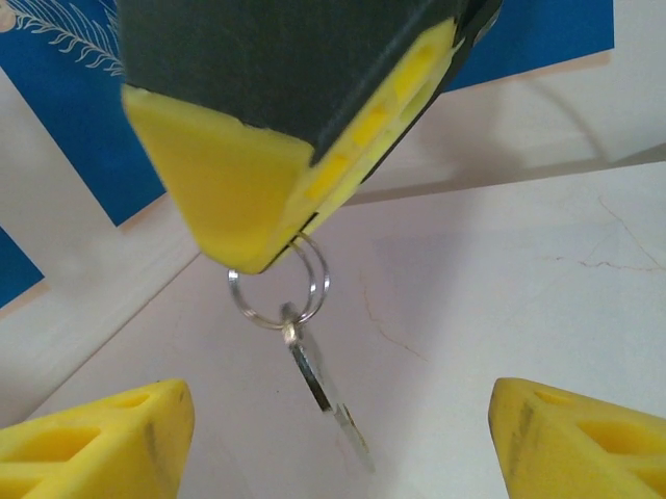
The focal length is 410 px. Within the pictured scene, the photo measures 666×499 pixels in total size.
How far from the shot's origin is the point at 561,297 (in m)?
0.359

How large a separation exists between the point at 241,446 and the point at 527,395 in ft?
1.081

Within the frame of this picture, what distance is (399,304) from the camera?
0.435 meters

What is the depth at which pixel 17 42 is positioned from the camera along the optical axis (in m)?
0.542

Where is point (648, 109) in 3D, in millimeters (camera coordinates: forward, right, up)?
(510, 397, 175)

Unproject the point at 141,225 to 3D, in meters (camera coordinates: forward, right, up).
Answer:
(0.674, -0.319, 0.039)

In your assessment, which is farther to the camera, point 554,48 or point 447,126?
point 447,126

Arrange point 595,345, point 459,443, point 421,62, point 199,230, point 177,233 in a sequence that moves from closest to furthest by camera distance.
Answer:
1. point 421,62
2. point 199,230
3. point 459,443
4. point 595,345
5. point 177,233

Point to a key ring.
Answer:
(317, 303)

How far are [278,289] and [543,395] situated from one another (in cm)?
48.3

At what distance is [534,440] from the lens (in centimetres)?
7.4

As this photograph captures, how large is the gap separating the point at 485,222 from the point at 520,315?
0.556 ft

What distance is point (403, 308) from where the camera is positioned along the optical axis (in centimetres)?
42.6

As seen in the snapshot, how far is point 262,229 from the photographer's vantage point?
7.1 cm

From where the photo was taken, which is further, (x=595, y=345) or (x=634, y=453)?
(x=595, y=345)

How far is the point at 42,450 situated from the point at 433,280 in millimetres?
410

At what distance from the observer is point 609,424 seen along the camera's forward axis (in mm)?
70

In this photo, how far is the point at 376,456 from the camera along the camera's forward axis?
0.980 ft
